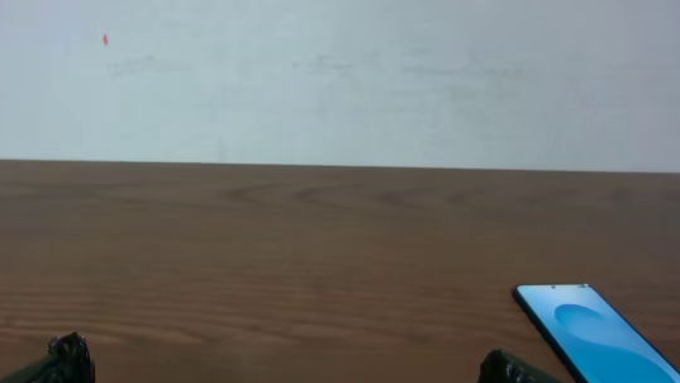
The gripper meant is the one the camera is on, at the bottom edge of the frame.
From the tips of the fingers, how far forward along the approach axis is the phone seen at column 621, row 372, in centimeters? About 15 cm
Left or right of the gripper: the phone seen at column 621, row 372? Right
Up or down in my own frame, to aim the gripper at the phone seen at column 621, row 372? Down
